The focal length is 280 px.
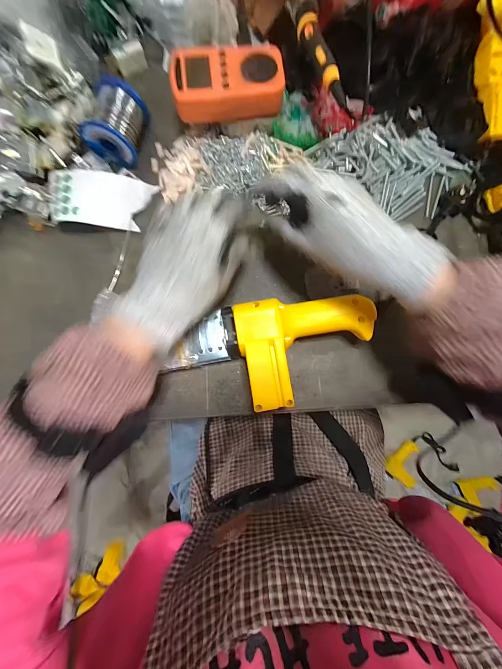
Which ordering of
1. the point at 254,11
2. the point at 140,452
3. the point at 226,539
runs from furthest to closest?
the point at 140,452 > the point at 254,11 > the point at 226,539

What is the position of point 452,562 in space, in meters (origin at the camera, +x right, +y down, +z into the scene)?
(0.172, 0.195, 0.237)

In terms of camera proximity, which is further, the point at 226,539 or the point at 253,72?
the point at 253,72

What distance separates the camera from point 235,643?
189 mm

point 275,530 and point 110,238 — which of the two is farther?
point 110,238

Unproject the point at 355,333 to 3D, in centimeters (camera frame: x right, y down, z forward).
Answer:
(11.7, -0.2, 30.8)

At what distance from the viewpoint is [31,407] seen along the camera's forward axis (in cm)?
21.6

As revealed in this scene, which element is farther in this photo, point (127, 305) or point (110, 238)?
point (110, 238)

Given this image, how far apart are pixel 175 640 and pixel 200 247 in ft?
0.982

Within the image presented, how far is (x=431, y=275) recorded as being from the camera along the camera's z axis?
0.673 ft

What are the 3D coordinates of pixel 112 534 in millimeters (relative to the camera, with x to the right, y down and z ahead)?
(-478, 690, 955)

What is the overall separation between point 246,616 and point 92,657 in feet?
0.482

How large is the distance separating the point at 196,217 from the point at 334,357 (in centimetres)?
22.4

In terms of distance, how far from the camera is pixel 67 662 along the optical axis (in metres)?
0.197

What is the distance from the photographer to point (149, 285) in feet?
0.778

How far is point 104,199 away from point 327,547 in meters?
0.433

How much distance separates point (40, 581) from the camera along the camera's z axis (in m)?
0.212

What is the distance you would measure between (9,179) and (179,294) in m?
0.269

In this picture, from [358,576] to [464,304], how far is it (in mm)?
220

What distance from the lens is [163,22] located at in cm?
34.1

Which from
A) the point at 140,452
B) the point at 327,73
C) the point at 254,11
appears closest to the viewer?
the point at 327,73

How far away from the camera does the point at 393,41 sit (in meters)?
0.338

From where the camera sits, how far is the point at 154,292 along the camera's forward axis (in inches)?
9.30
